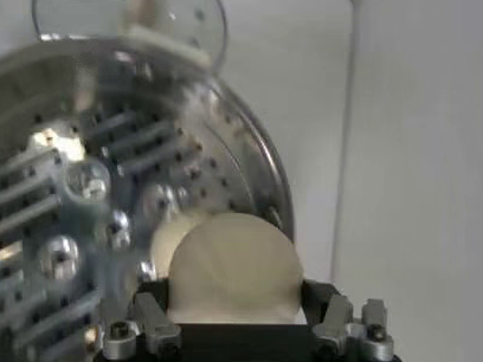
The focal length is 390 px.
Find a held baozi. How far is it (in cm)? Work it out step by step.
Location: (236, 269)
Endpoints: (167, 268), (301, 268)
Apparent size = 301 − 167 = 134 px
Physical size ≈ 8.0 cm
Distance from the camera = focal length × physical size / apparent size = 390 × 8.0 / 134 = 23.3 cm
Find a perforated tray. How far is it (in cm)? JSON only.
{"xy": [33, 249], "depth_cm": 34.0}
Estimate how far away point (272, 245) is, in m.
0.234
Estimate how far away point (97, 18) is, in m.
0.573
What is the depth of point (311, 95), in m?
0.647
